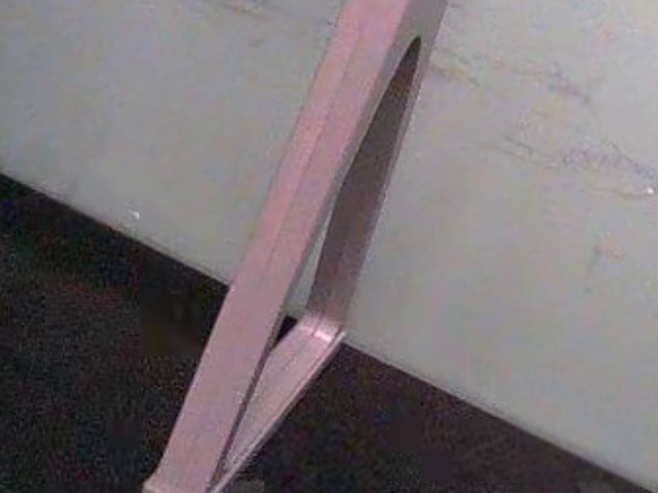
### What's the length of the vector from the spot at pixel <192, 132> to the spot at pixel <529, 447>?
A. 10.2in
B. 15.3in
A

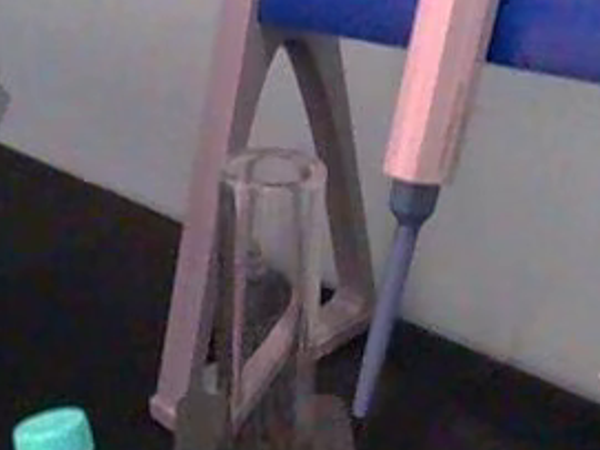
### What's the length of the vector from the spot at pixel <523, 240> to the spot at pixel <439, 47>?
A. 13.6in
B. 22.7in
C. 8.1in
C

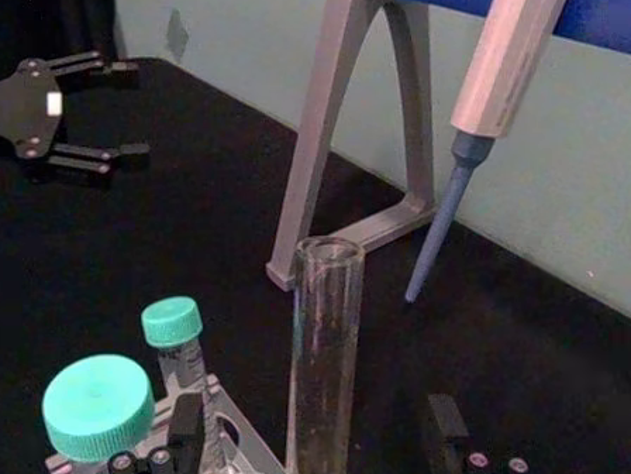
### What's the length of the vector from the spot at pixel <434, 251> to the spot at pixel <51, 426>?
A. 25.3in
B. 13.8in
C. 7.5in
C

